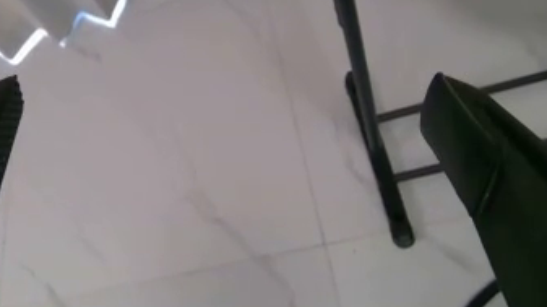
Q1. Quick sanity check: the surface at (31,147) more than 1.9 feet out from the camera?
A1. Yes

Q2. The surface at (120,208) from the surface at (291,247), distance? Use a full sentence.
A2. In the real scene, the surface at (120,208) and the surface at (291,247) are separated by 1.4 feet, point to point.

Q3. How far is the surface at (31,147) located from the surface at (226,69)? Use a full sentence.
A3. The surface at (31,147) and the surface at (226,69) sit about 2.0 feet from each other.

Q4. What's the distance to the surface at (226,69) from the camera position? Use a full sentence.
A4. Looking through the camera, the surface at (226,69) is about 4.5 feet away.

